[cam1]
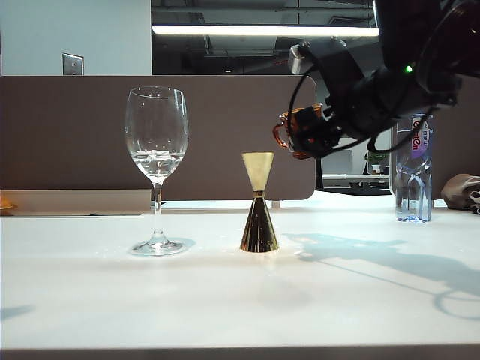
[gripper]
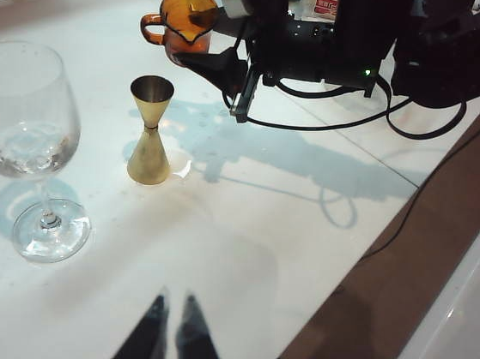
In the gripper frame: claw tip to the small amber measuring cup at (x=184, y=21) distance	344 mm
